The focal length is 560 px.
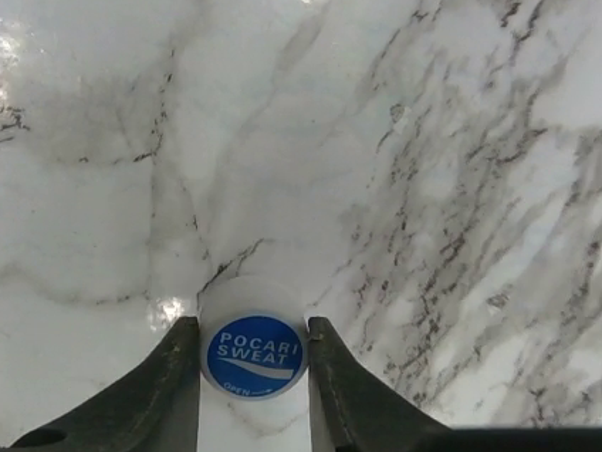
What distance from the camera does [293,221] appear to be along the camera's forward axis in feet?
0.518

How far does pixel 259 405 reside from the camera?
178mm

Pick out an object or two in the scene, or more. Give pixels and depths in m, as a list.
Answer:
- blue cap (256, 356): 0.135 m

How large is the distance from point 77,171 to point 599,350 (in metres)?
0.176

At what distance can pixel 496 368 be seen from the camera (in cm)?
18.6

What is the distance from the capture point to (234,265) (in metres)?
0.160

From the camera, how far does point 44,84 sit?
0.136 m

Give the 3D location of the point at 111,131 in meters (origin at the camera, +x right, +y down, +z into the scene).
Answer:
(-0.049, -0.024, 0.142)

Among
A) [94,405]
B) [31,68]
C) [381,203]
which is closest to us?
[94,405]

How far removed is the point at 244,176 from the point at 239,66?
29 millimetres

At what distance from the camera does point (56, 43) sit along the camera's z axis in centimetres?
13.3

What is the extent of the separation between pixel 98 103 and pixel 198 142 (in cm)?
2.6

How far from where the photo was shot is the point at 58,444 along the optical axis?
6.7cm

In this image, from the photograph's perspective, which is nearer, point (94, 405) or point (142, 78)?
point (94, 405)

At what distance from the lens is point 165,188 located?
0.149 meters

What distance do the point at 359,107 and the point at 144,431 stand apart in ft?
0.338

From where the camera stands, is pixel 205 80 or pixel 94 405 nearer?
pixel 94 405

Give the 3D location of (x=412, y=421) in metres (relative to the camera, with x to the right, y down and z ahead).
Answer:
(0.016, 0.028, 0.078)
